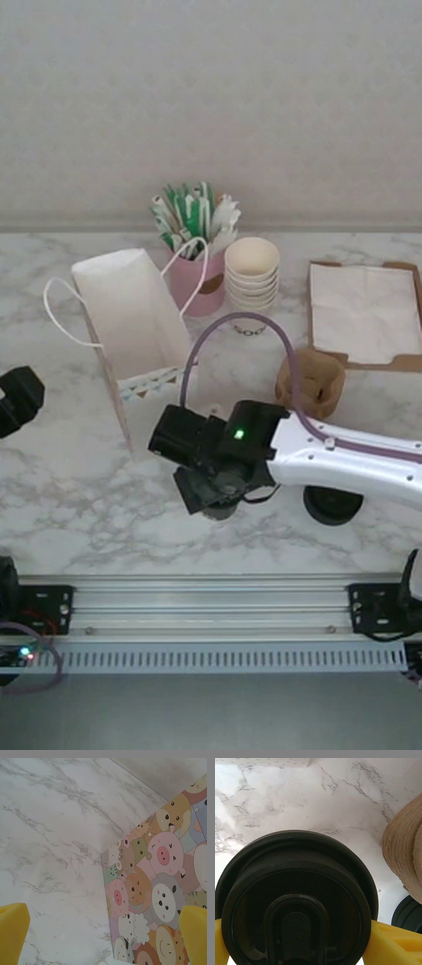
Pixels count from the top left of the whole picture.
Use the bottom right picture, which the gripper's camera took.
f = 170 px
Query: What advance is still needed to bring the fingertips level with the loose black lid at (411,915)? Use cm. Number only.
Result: 7.7
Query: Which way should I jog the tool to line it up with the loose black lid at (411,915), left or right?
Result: right
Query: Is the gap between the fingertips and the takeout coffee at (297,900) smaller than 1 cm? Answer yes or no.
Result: No
